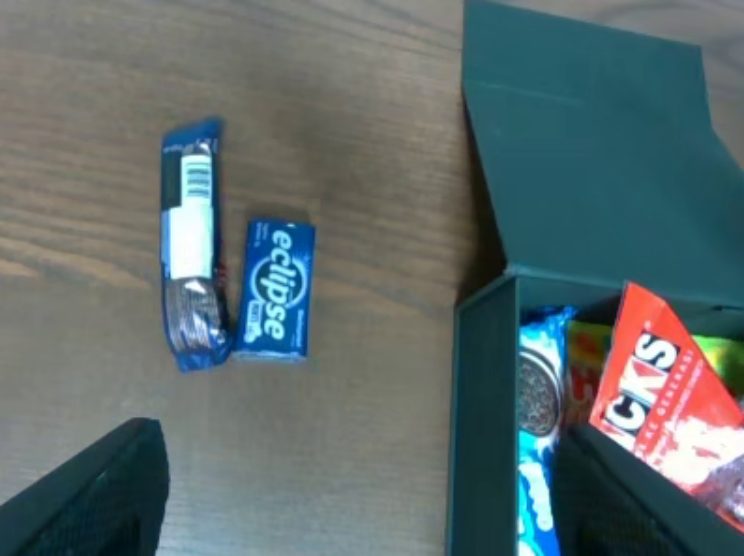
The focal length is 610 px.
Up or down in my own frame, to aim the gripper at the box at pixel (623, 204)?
Down.
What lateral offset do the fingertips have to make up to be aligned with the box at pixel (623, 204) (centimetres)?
Right 15.7 centimetres.
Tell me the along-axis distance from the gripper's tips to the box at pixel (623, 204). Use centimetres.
Approximately 25.6 centimetres.
